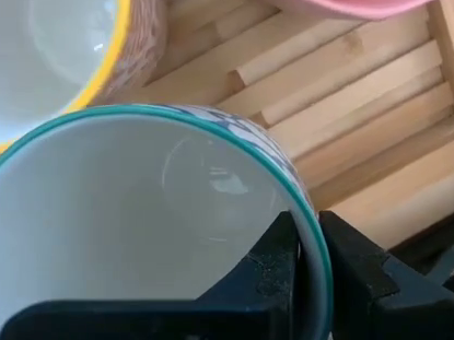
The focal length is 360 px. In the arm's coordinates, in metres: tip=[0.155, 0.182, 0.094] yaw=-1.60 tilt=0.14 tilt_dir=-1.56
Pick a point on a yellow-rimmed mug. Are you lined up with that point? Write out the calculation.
Yellow-rimmed mug: at (28, 42)
Going straight down, the gripper lands at: (269, 132)
Offset right in the picture ≈ -0.120 m
Offset up in the picture ≈ 0.052 m
Picture right, in the arm's axes = (cos(yaw), sin(yaw)) = (cos(-1.60), sin(-1.60)) = (-0.029, -1.000)
Picture up, in the arm's axes = (-sin(yaw), cos(yaw)) = (1.000, -0.029)
Move = offset right · picture right + offset up · picture up = -0.120 · (-0.029, -1.000) + 0.052 · (1.000, -0.029) = (0.055, 0.118) m
Target = tip + move = (0.155, 0.182) + (0.055, 0.118) = (0.210, 0.300) m
Distance to move = √(0.055² + 0.118²) = 0.130 m
Lined up (within 0.02 m)? 0.130 ≥ 0.02, so no
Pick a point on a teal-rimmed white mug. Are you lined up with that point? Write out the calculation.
Teal-rimmed white mug: at (138, 239)
Going straight down, the gripper lands at: (269, 132)
Offset right in the picture ≈ -0.058 m
Offset up in the picture ≈ -0.014 m
Picture right, in the arm's axes = (cos(yaw), sin(yaw)) = (cos(-1.60), sin(-1.60)) = (-0.029, -1.000)
Picture up, in the arm's axes = (-sin(yaw), cos(yaw)) = (1.000, -0.029)
Move = offset right · picture right + offset up · picture up = -0.058 · (-0.029, -1.000) + (-0.014) · (1.000, -0.029) = (-0.012, 0.058) m
Target = tip + move = (0.155, 0.182) + (-0.012, 0.058) = (0.143, 0.240) m
Distance to move = √((-0.012)² + 0.058²) = 0.059 m
Lined up (within 0.02 m)? 0.059 ≥ 0.02, so no
